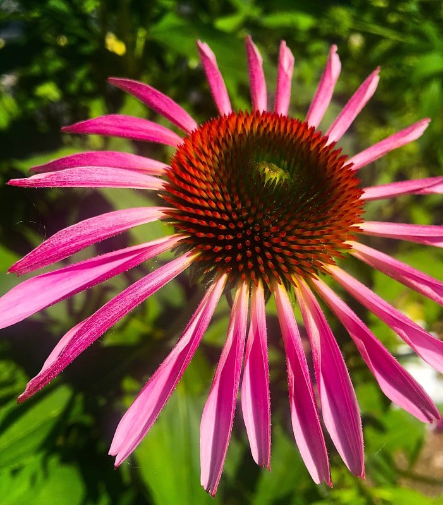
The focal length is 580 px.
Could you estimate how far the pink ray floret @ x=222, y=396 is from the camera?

~111 millimeters.

